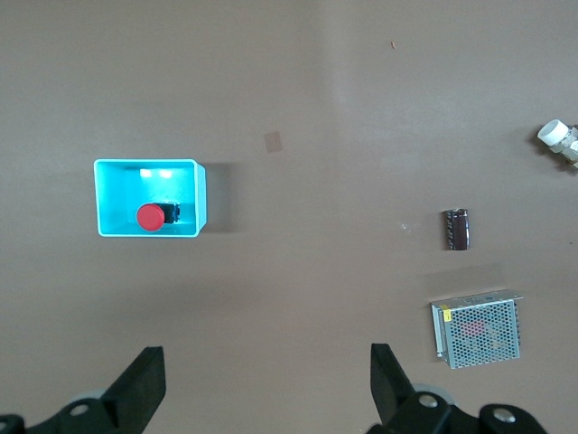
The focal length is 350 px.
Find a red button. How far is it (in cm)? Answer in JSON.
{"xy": [151, 214], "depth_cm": 47.9}
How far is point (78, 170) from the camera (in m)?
0.550
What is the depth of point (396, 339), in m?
0.584
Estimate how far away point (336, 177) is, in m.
0.548
